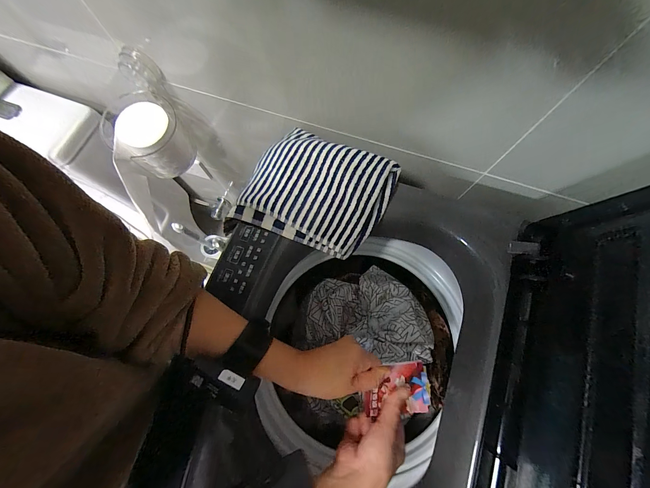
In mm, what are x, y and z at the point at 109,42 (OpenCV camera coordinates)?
(-328, -306, 421)

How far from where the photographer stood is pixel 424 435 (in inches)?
17.05

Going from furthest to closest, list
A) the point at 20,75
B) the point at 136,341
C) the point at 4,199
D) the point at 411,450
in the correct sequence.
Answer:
1. the point at 20,75
2. the point at 411,450
3. the point at 136,341
4. the point at 4,199

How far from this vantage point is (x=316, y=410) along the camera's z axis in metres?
0.49

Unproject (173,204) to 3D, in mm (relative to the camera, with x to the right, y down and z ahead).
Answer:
(-559, -146, 1021)

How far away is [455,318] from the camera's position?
45.5 cm

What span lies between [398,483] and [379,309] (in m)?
0.25

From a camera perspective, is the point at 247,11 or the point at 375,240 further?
the point at 375,240

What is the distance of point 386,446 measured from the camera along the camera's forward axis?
0.983 feet

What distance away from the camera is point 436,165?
0.44 m

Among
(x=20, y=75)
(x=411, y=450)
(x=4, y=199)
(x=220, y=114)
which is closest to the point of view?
(x=4, y=199)

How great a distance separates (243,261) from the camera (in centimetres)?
38.4

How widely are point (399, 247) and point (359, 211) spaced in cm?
13.4

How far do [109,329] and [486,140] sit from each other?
0.54 metres

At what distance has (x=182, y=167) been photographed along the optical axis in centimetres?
53.9

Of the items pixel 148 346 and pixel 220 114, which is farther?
pixel 220 114

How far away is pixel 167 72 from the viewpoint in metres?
0.47

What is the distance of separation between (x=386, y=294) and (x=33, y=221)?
0.49 m

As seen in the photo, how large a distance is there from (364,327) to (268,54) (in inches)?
18.61

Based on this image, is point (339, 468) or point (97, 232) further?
point (339, 468)

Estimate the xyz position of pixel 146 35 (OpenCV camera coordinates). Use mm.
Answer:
(-264, -308, 408)

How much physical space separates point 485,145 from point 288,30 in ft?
1.13

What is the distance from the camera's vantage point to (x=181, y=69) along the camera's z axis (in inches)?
18.35
